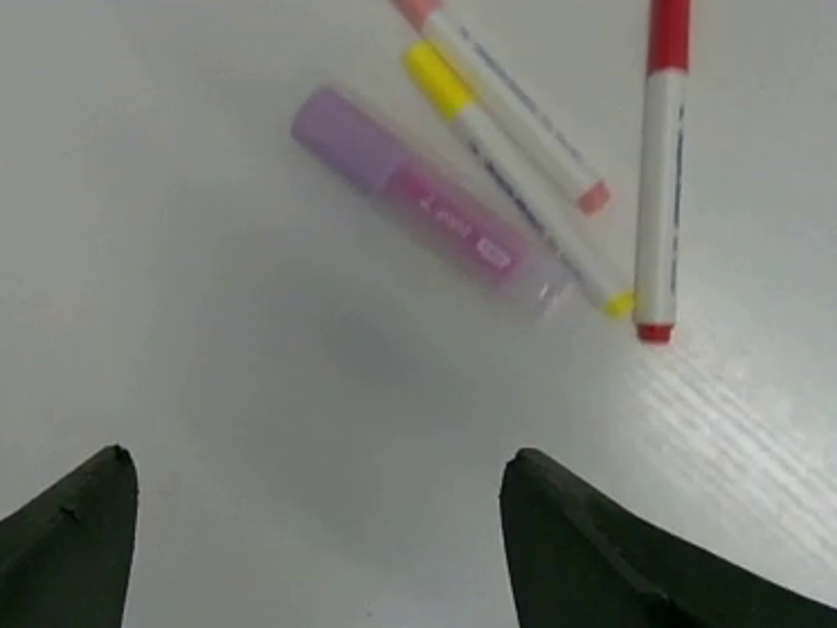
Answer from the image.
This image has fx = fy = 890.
If this photo were flipped upside down, would the yellow-capped marker at x=552, y=217 appear above the pink-capped marker at x=466, y=52? Return JSON.
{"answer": "yes"}
Would packing the pink-capped marker at x=466, y=52 away shrink the tally of items right of the gripper in the camera's view? Return JSON.
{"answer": "yes"}
If the yellow-capped marker at x=552, y=217 switched sides relative to the gripper, would it end up on the camera's left? Return JSON.
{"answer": "yes"}
